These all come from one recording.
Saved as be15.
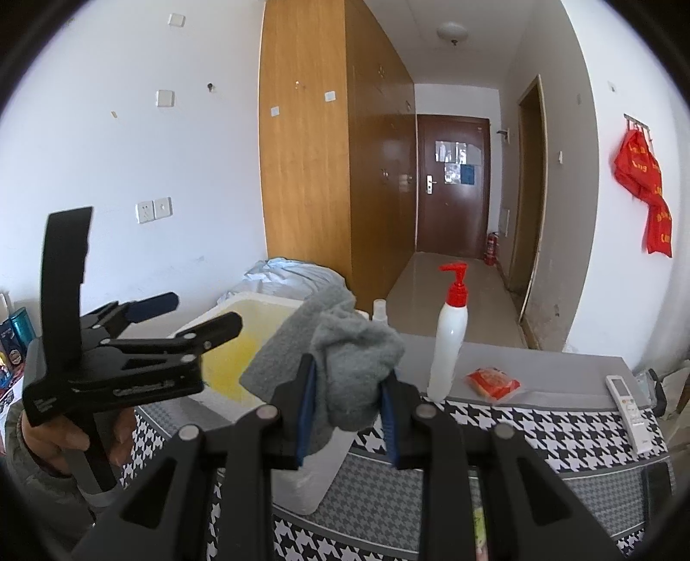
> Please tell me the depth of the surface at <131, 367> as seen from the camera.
0.10 m
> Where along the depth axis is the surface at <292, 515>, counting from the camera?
0.20 m
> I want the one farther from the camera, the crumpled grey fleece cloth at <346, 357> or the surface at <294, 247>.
The surface at <294, 247>
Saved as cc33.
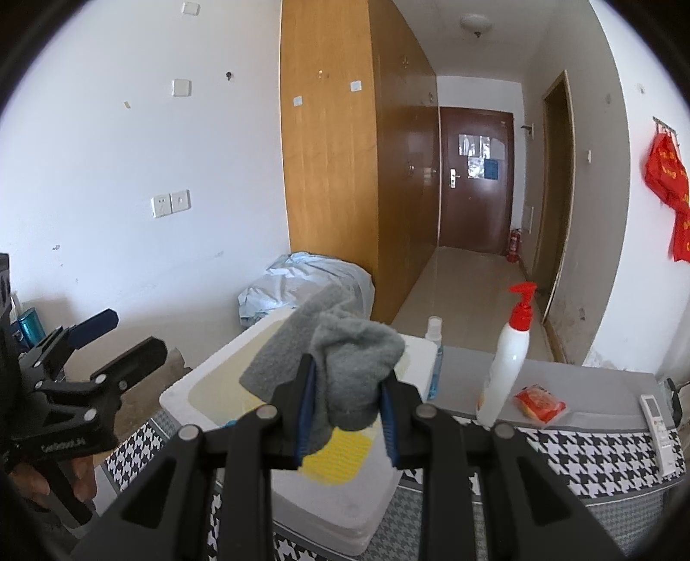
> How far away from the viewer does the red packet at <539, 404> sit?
0.28 m
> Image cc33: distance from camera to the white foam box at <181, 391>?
0.17 m
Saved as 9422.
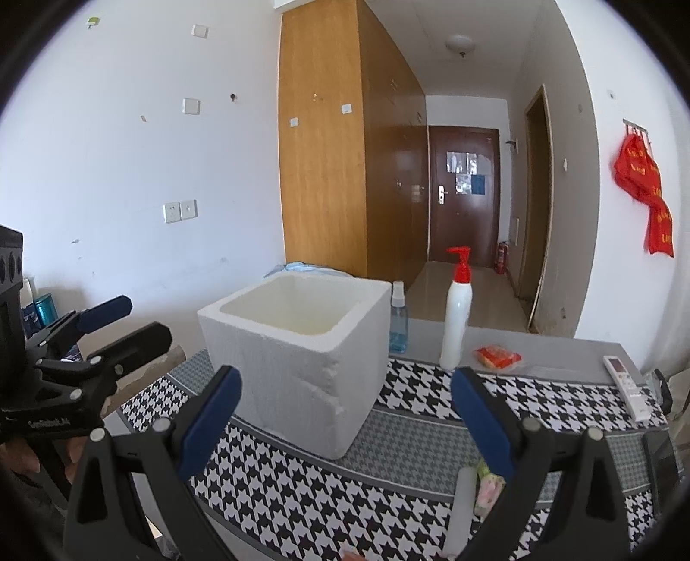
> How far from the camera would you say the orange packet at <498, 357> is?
0.39 m
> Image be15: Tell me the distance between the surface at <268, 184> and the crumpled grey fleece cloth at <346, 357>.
1.59 m
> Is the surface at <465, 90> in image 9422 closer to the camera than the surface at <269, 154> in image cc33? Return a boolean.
False
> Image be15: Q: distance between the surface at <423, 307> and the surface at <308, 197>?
1.35 m
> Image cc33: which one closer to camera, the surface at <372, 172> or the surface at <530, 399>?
The surface at <530, 399>
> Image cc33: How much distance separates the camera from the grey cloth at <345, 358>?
0.11 m
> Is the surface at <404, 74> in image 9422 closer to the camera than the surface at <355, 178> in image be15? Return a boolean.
False
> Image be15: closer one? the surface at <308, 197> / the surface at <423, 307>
The surface at <308, 197>
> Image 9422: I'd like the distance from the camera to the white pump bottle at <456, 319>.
0.37 m
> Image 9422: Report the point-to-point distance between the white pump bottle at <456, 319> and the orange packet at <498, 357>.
0.12 m
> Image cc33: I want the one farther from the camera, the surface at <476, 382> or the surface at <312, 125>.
The surface at <312, 125>
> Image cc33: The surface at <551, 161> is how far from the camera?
1.65 m
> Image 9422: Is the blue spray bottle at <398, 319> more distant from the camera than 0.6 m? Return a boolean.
False
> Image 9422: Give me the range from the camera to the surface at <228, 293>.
1.34 m
